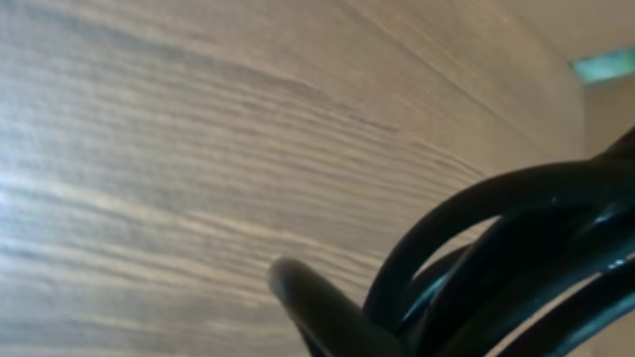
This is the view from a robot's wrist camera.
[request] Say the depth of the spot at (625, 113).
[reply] 865mm
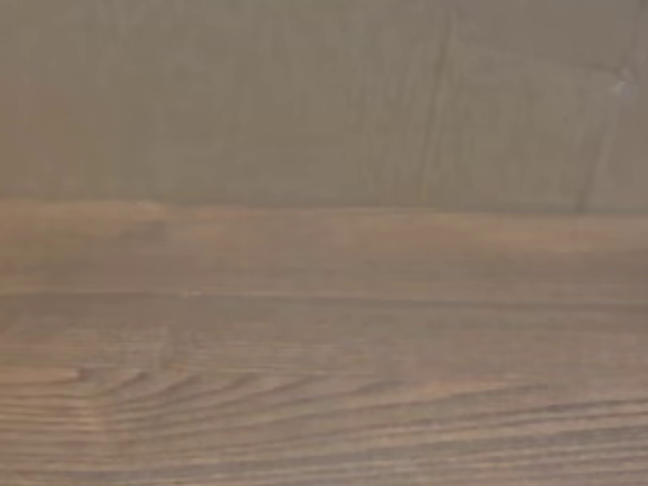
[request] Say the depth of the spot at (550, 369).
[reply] 434mm
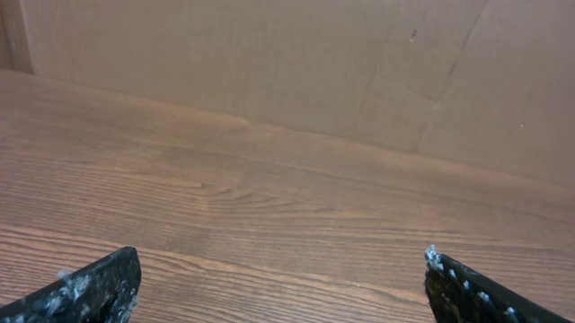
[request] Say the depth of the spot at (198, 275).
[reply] 278mm
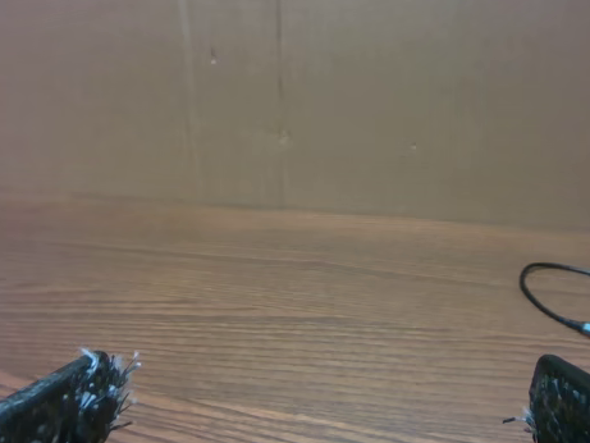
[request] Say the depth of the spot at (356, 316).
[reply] 411mm
